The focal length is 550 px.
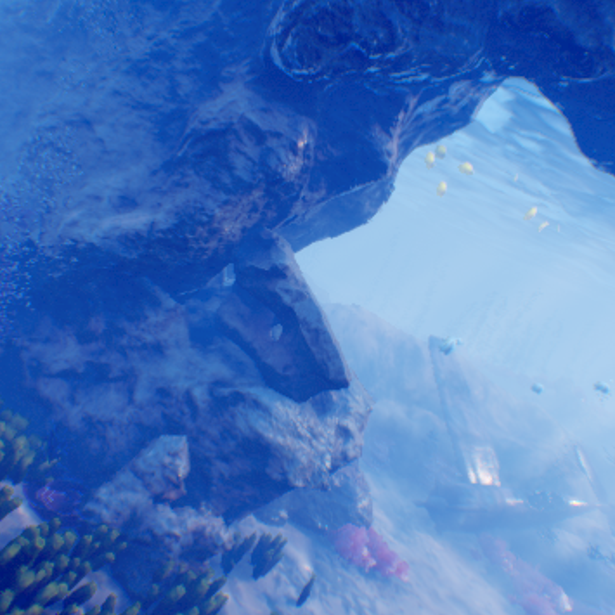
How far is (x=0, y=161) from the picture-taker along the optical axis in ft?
40.0

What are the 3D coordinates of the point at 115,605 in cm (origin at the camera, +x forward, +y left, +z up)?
(763, 250, -387)

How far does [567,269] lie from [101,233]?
5876 cm

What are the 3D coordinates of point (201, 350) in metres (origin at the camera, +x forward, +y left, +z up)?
(10.74, 2.00, -0.79)

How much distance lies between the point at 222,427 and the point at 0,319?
13.6 ft

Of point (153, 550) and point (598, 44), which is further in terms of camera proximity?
point (153, 550)

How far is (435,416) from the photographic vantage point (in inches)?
862

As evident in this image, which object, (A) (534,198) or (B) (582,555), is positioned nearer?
(B) (582,555)

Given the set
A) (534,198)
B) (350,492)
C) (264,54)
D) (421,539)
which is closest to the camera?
(264,54)

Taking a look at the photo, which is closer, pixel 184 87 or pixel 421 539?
pixel 184 87

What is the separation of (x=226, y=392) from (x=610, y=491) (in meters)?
22.2

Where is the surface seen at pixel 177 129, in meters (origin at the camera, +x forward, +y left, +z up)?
(10.36, 2.44, 3.39)

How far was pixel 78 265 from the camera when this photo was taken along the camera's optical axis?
942 centimetres

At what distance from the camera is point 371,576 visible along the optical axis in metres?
12.2

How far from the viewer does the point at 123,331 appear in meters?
10.2

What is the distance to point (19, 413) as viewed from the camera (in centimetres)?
879

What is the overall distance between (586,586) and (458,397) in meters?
7.06

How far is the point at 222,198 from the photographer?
928 centimetres

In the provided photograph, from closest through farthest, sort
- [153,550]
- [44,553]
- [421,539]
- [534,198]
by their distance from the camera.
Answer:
[44,553] → [153,550] → [421,539] → [534,198]

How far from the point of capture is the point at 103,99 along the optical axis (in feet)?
35.7

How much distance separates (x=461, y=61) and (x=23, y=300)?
8.86 metres

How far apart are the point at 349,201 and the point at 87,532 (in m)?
8.67

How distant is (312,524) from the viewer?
40.7ft
